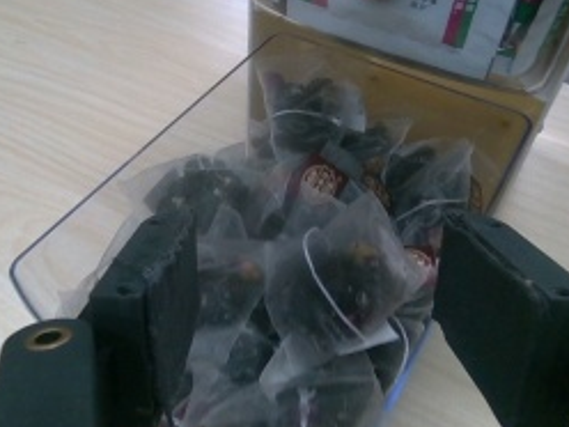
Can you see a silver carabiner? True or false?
false
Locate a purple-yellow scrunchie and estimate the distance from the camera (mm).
I can't find the purple-yellow scrunchie in this picture.
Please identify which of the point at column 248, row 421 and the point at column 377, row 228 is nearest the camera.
Should be the point at column 248, row 421.
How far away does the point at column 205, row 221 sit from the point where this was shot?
Roughly 184 millimetres.
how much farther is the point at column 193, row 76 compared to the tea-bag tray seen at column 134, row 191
187 millimetres more distance.
